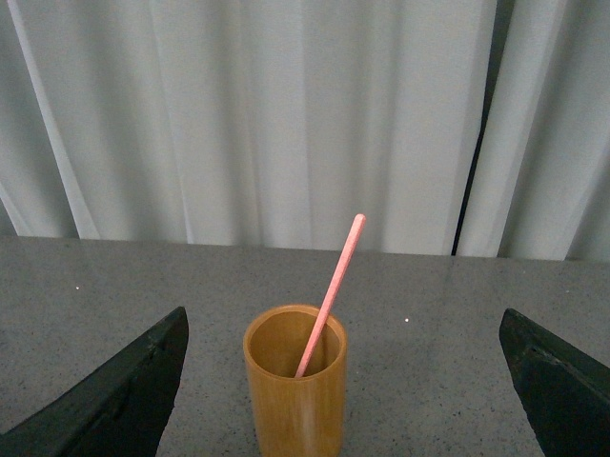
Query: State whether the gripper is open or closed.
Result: It is open.
Query: what depth is pixel (407, 407) at
Measure in mm. Reply in plain English.
Result: Depth: 386 millimetres.
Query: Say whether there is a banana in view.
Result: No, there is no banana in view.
Query: Compare the pink chopstick located at (333, 287) with pixel (148, 271): which one is closer to the camera? Reply in plain English.
Result: I'd say the pink chopstick located at (333, 287).
Query: Can you tell how far pixel (40, 403) is from the camera, in mm? Reply in plain English.
Result: Close to 395 millimetres.
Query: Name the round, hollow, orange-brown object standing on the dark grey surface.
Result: A cup.
